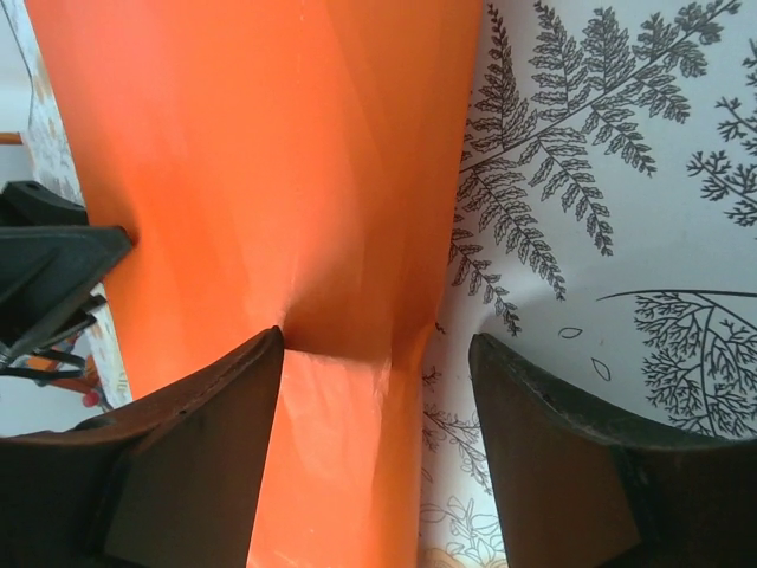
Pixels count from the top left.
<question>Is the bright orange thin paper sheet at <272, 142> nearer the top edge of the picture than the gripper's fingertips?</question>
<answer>yes</answer>
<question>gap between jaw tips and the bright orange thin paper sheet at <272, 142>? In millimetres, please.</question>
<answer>72</answer>
